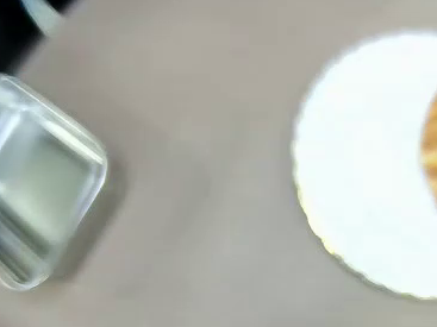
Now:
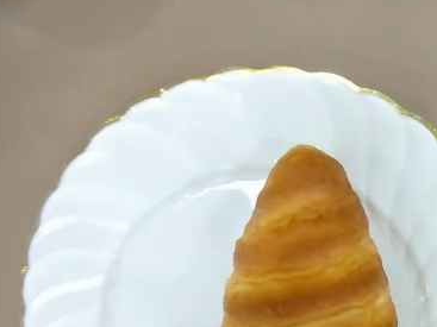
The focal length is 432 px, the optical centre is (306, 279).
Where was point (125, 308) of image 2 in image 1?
[363, 129]
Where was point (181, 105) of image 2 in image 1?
[401, 40]
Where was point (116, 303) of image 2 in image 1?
[358, 126]
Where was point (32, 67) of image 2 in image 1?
[307, 13]
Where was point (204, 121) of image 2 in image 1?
[411, 49]
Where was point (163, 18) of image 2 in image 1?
[383, 8]
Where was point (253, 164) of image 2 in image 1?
[433, 71]
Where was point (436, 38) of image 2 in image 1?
out of view
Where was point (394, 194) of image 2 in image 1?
out of view
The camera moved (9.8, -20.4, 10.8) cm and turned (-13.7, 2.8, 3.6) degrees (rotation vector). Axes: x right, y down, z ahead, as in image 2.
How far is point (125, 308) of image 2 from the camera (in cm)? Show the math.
Match in image 1: (363, 129)
Lens distortion: too large to triangulate
Depth by eye ≈ 17.7 cm
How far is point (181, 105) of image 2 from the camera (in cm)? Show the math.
Match in image 1: (401, 40)
Lens distortion: too large to triangulate
Depth by eye ≈ 15.4 cm
